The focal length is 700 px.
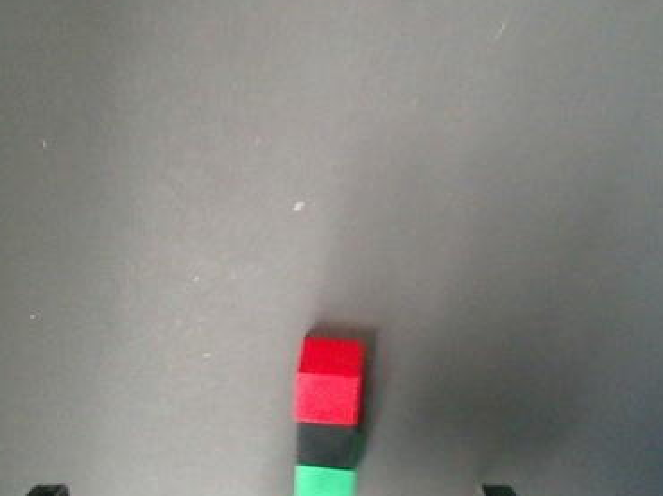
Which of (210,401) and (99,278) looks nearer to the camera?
(99,278)

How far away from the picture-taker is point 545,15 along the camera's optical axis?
12.69 inches

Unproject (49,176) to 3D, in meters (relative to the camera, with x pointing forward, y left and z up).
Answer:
(0.378, 0.156, 0.040)

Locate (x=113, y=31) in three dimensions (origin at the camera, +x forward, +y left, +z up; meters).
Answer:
(0.340, 0.108, 0.107)

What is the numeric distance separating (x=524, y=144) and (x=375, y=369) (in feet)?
0.521

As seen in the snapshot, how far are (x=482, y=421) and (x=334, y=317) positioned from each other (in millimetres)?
117

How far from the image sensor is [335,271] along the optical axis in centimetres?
39.1

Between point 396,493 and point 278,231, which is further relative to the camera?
point 396,493

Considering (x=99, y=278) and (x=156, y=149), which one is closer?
(x=156, y=149)

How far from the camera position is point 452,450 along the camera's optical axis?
1.451 ft

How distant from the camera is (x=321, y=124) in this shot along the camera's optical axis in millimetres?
354

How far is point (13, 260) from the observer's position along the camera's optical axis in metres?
0.405

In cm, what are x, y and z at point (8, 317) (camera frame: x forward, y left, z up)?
(42.5, 20.3, -4.4)

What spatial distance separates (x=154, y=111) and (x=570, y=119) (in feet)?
0.683

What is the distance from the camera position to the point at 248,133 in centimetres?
35.9

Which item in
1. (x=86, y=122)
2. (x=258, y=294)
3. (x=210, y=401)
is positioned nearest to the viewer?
(x=86, y=122)

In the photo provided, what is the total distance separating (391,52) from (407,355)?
17.6cm

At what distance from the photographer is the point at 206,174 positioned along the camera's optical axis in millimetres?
371

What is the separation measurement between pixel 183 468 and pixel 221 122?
247 mm

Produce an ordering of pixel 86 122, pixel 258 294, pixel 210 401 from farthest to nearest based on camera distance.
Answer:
pixel 210 401
pixel 258 294
pixel 86 122

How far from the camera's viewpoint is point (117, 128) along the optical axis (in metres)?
0.363

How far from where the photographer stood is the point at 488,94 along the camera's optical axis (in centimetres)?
34.1

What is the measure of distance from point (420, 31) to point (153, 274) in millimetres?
201
